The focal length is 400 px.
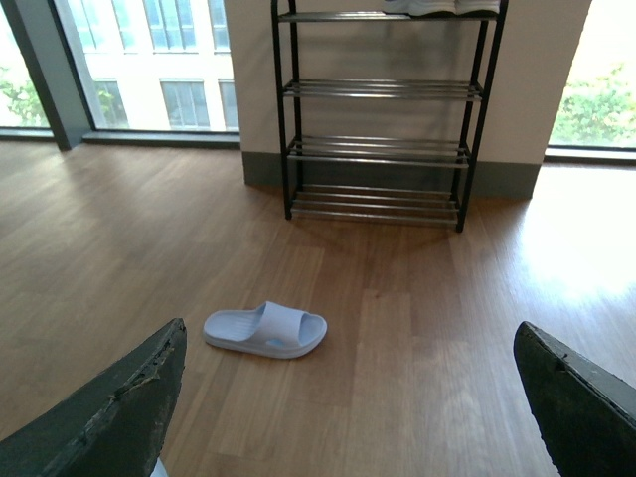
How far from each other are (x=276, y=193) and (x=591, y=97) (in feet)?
3.84

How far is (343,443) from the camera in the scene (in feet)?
1.99

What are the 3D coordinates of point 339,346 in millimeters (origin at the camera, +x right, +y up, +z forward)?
(41, -199, 765)

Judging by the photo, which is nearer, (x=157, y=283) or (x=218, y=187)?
(x=157, y=283)

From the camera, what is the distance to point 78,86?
1675 millimetres

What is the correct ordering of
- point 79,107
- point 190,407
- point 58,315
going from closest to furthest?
point 190,407 → point 58,315 → point 79,107

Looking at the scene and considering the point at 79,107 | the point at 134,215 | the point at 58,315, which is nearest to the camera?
the point at 58,315

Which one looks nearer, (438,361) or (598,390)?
(598,390)

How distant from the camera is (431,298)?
87.3cm

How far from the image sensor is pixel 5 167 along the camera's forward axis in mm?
1501

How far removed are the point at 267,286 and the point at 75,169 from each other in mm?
1070

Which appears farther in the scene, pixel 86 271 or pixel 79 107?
pixel 79 107

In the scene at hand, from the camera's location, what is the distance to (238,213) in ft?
3.95

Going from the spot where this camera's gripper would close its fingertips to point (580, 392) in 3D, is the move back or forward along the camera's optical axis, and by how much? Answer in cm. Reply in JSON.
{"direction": "back", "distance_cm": 2.4}

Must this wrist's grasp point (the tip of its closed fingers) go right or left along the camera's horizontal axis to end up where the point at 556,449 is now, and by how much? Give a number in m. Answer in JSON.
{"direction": "right", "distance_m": 0.043}

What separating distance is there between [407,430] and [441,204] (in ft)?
2.66

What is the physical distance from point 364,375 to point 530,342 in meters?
0.65

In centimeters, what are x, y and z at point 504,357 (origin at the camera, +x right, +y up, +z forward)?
(34.7, -21.3, 73.3)

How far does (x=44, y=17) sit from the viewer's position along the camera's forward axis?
1508 mm

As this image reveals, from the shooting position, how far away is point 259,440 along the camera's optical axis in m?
0.61

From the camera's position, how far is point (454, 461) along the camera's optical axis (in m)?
0.58

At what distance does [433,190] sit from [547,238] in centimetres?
37.3

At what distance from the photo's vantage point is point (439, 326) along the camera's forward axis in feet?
2.63

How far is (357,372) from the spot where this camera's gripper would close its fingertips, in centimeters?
65.2

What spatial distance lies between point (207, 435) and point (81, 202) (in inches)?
38.56

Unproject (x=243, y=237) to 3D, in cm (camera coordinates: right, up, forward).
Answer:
(-20.4, 1.7, 108.8)

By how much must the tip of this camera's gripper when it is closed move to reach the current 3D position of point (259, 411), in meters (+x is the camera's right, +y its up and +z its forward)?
(-0.105, -0.258, 0.554)
